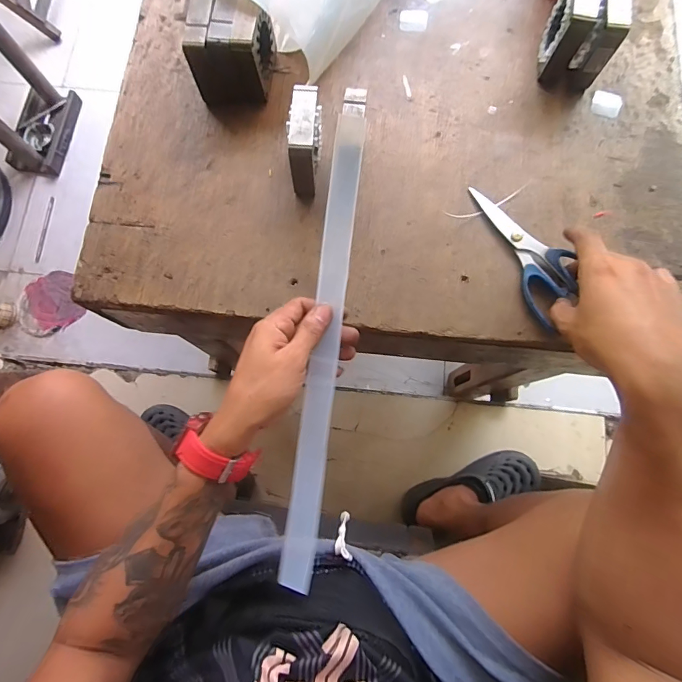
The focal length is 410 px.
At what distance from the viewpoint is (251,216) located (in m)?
0.435

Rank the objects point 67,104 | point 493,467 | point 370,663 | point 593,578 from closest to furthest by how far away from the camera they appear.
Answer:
point 593,578
point 370,663
point 493,467
point 67,104

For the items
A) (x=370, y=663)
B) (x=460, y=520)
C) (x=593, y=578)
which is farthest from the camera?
(x=460, y=520)

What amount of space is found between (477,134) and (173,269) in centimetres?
36.6

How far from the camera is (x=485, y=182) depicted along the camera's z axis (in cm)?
44.6

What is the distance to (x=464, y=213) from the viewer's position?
436mm

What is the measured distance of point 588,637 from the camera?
13.05 inches

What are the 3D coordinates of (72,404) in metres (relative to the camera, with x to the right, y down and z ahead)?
(-0.261, 0.061, 0.390)

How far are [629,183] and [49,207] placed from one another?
139.7cm

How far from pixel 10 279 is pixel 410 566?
1294 millimetres

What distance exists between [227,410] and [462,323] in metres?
0.240

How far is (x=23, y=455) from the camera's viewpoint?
0.360 meters

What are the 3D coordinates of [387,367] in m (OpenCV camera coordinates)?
(0.121, 0.068, 1.061)

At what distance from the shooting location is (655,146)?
1.490 feet

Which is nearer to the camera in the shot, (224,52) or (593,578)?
(593,578)

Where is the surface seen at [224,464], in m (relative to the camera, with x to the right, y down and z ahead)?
(-0.098, 0.102, 0.339)

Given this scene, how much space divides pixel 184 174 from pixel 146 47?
0.584 feet

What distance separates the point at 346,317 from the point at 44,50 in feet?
5.045

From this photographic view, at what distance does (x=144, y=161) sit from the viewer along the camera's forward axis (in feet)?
1.474

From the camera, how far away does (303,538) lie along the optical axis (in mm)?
387

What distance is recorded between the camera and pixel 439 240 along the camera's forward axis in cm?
43.1

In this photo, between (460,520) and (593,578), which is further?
(460,520)

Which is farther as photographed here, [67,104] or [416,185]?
[67,104]
